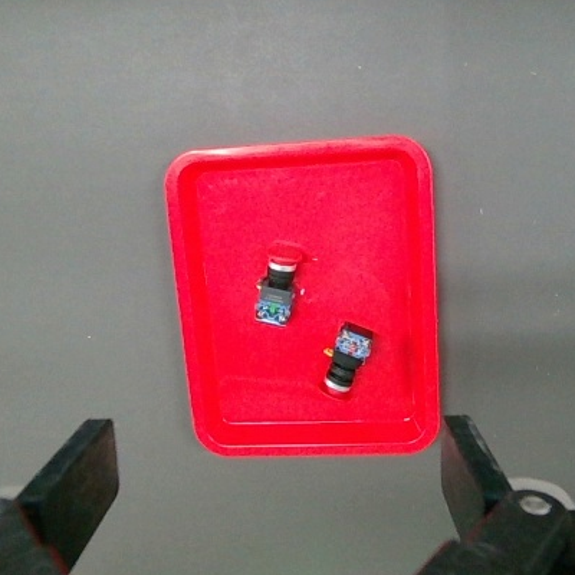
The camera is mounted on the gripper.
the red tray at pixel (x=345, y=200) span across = 26.6 cm
